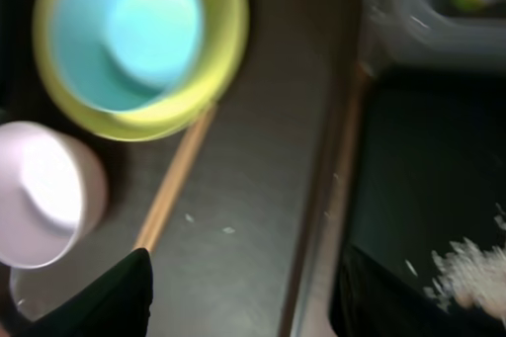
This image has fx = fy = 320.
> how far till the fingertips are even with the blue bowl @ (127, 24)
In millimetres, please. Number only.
225
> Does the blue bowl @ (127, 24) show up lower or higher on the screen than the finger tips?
higher
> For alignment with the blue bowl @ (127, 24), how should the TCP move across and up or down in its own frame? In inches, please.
3.9 left / 2.4 up
